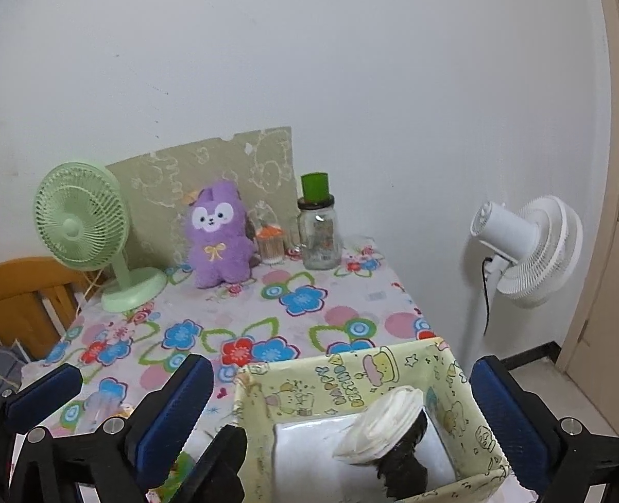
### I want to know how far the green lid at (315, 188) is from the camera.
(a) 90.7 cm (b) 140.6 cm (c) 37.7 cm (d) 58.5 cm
(d)

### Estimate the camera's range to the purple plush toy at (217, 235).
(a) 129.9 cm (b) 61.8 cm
(b)

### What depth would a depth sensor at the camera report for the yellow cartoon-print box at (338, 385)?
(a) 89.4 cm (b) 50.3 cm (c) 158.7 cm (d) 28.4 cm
(d)

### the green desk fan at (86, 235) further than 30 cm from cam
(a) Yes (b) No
(a)

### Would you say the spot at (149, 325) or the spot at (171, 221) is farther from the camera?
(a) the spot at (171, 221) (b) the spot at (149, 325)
(a)

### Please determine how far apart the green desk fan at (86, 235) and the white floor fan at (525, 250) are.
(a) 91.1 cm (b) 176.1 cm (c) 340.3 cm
(a)

